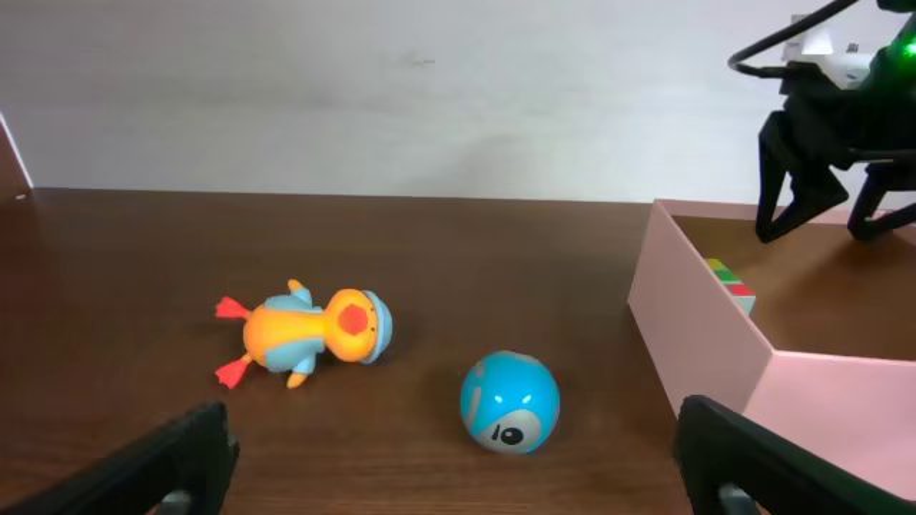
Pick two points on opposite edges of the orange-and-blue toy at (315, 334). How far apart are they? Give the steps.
True size ≈ 10.0 cm
Opposite edges: (244, 334), (391, 334)
Apparent size = 391 − 244 = 147 px
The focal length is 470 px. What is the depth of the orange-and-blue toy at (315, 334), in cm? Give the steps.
Depth = focal length × true size / apparent size = 470 × 10.0 / 147 = 32.0 cm
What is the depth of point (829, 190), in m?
0.26
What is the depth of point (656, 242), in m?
0.35
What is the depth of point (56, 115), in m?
0.57
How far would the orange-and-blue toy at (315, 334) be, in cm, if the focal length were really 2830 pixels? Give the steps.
Depth = focal length × true size / apparent size = 2830 × 10.0 / 147 = 192.5 cm
